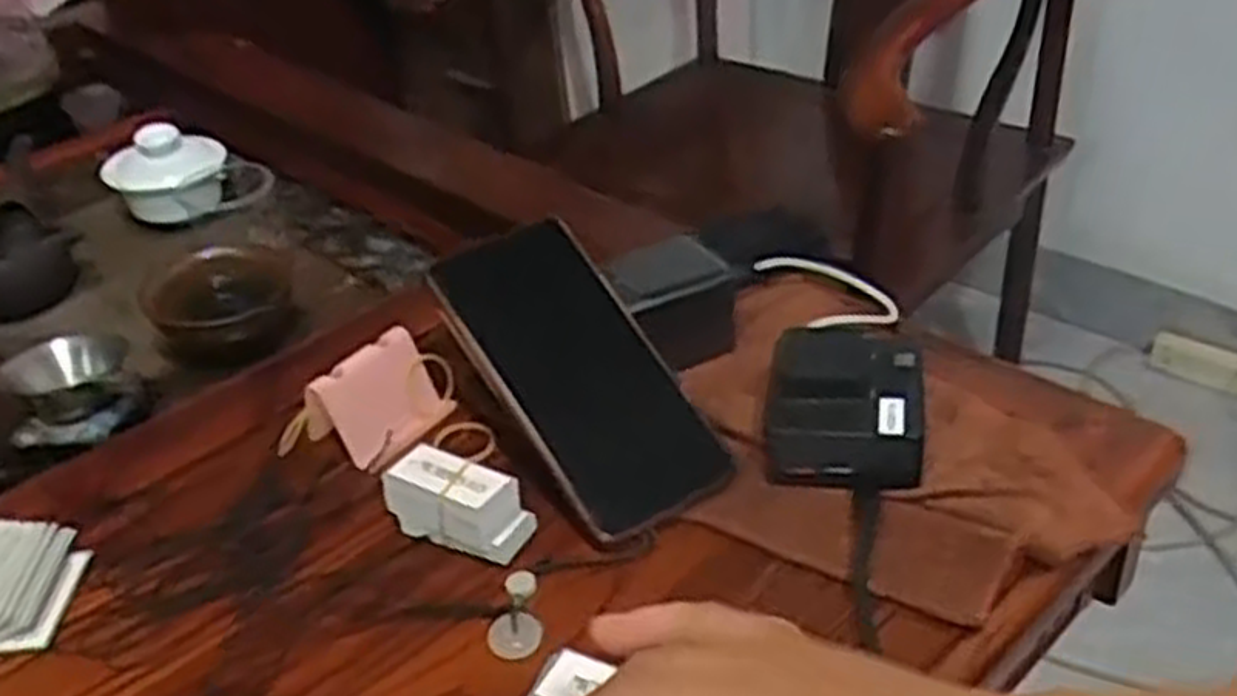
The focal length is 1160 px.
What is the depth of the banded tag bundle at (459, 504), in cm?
52.2
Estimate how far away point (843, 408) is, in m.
0.524
